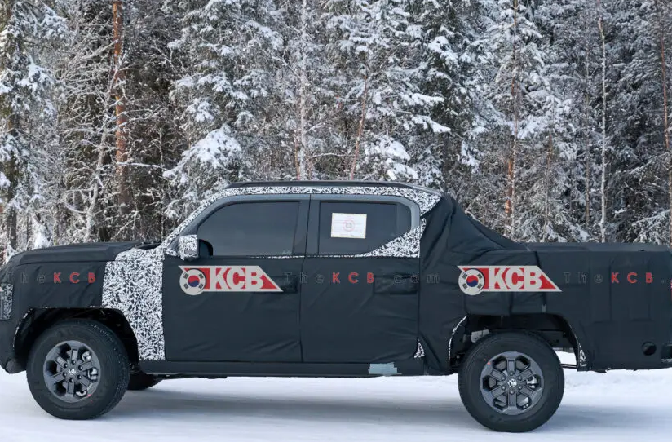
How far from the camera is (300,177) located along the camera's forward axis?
97.0 ft

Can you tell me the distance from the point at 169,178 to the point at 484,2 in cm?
1225

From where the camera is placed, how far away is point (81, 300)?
847 cm

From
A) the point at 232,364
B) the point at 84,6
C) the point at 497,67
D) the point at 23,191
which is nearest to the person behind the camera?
the point at 232,364

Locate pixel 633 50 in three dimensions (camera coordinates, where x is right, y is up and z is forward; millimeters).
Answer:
(11397, 6520, 39374)

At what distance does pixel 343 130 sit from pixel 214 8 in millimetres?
6471

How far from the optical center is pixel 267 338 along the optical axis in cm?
824

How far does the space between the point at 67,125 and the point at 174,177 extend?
5.09 m

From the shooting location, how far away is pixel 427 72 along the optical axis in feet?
107

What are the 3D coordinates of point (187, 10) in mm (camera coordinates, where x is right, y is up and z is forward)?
(-4288, 6106, 29389)

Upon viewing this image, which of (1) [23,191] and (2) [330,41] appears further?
(2) [330,41]

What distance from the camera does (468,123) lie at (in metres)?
33.3

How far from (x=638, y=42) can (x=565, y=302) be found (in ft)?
105

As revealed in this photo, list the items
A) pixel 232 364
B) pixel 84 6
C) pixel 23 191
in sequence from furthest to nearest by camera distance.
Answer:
pixel 84 6 → pixel 23 191 → pixel 232 364

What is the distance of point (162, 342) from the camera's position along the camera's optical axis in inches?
330

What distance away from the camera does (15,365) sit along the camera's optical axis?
28.6 ft

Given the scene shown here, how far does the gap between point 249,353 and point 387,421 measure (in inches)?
54.8

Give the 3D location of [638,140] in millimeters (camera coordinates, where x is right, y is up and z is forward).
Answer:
(11771, 3128, 39970)

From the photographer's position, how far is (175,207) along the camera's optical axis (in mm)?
29499

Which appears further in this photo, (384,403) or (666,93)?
(666,93)

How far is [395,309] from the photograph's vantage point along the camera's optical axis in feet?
26.9

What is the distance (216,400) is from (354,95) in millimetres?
21683

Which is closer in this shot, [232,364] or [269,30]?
[232,364]
